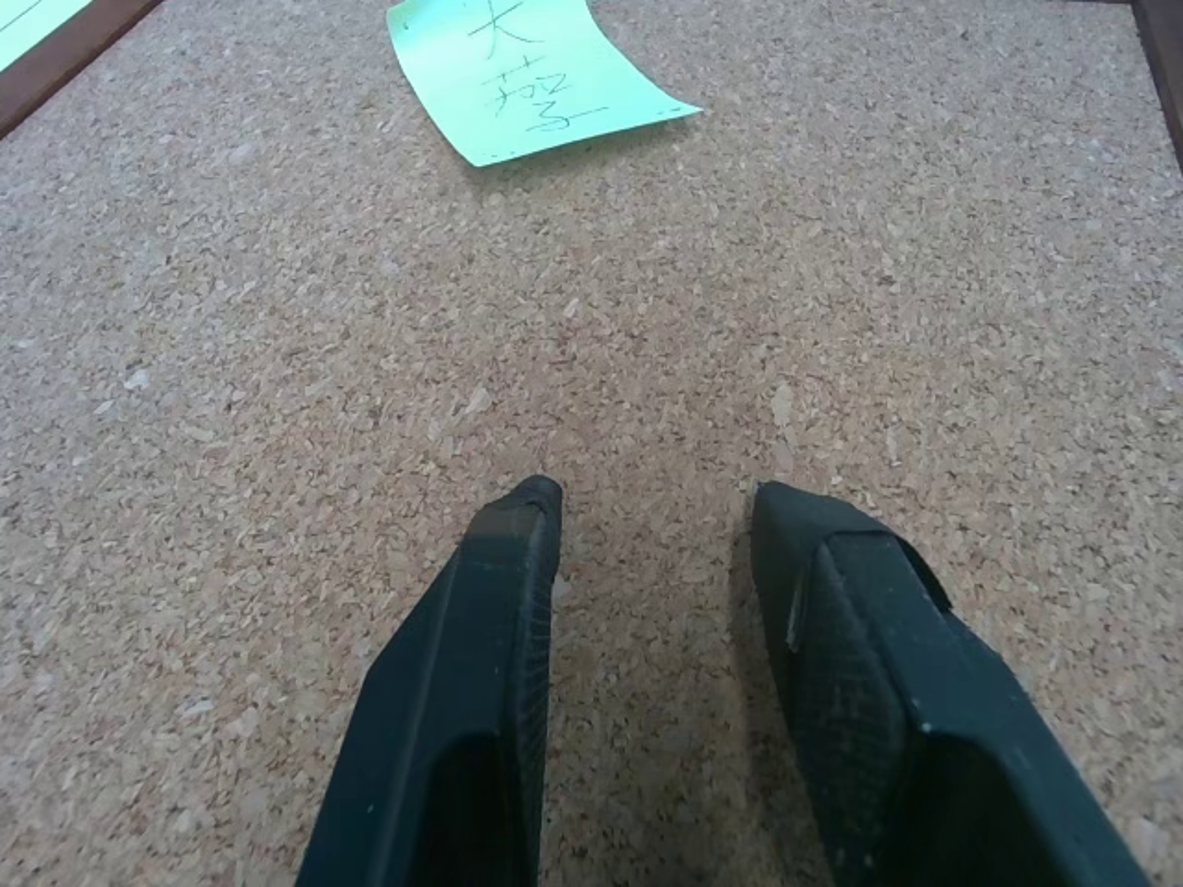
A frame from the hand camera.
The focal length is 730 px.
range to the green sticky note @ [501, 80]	17.2 centimetres.
